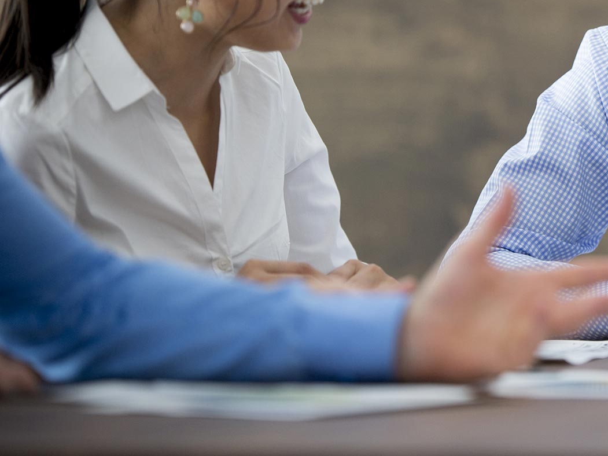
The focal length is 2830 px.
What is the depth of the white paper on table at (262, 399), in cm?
190.1
